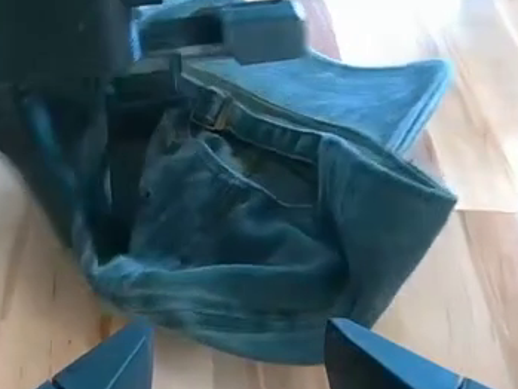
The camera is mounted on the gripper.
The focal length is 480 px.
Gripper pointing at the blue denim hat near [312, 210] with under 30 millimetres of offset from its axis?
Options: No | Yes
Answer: No
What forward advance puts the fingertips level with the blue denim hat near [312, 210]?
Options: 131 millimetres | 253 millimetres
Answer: 131 millimetres
